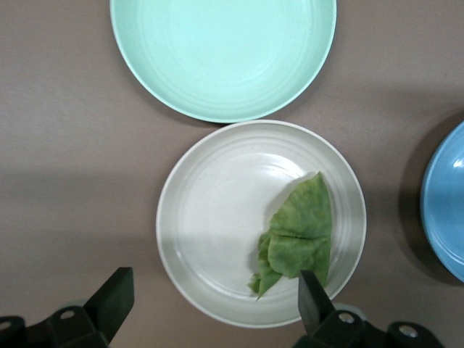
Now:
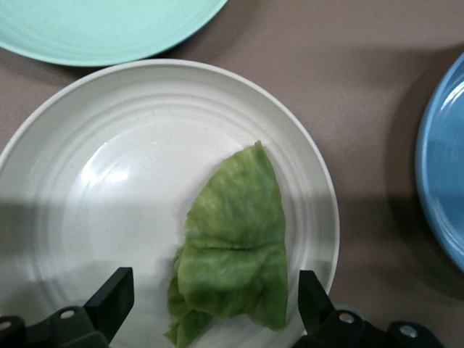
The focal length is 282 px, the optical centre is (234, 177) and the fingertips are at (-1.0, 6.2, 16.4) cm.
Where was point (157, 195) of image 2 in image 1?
[251, 200]
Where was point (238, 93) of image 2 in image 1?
[310, 141]
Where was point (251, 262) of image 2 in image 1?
[310, 246]
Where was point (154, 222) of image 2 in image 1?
[248, 216]
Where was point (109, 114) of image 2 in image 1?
[225, 147]
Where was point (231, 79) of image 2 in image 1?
[307, 133]
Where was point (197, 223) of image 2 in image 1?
[278, 220]
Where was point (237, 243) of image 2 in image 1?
[300, 234]
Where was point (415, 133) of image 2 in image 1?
[425, 164]
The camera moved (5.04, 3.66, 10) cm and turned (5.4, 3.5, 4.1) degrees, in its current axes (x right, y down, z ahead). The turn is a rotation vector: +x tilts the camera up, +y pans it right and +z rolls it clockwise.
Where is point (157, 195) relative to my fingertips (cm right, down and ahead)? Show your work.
Same point in image 1: (251, 200)
Lens distortion: small
Without the rotation = (251, 200) rotated by (-5.4, -3.5, -4.1) degrees = (236, 226)
Parallax in x = 236 - 157 = 79 px
Pixels from centre = 236 - 234 = 2 px
Depth = (focal length × move right - pixels from centre × move ahead) / parallax = (282 × 5.04 - 2 × 10) / 79 = (1421.28 - 20) / 79 = 1401.28 / 79 = 17.7 cm
Right of the camera = (x - centre x) × depth / focal length = (157 - 234) × 17.7 / 282 = -4.8 cm
Down from the camera = (y - centre y) × depth / focal length = (195 - 177) × 17.7 / 282 = 1.1 cm
From the fingertips = (right, down, depth) - fingertips = (-4.8, 1.1, 17.7) - (-1.0, 6.2, 16.4) = (-3.8, -5.1, 1.3) cm
Would the fingertips close on that exact spot? no
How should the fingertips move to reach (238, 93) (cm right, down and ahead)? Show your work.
Same point in image 1: (310, 141)
Lens distortion: small
Without the rotation = (310, 141) rotated by (-5.4, -3.5, -4.1) degrees = (290, 163)
Parallax in y = 163 - 93 = 70 px
Pixels from centre = 163 - 177 = -14 px
Depth = (focal length × move down - pixels from centre × move ahead) / parallax = (282 × 3.66 - (-14) × 10) / 70 = (1032.12 - (-140)) / 70 = 1172.12 / 70 = 16.7 cm
Right of the camera = (x - centre x) × depth / focal length = (238 - 234) × 16.7 / 282 = 0.2 cm
Down from the camera = (y - centre y) × depth / focal length = (93 - 177) × 16.7 / 282 = -5.0 cm
From the fingertips = (right, down, depth) - fingertips = (0.2, -5.0, 16.7) - (-1.0, 6.2, 16.4) = (1.2, -11.2, 0.3) cm
Would the fingertips close on that exact spot? no
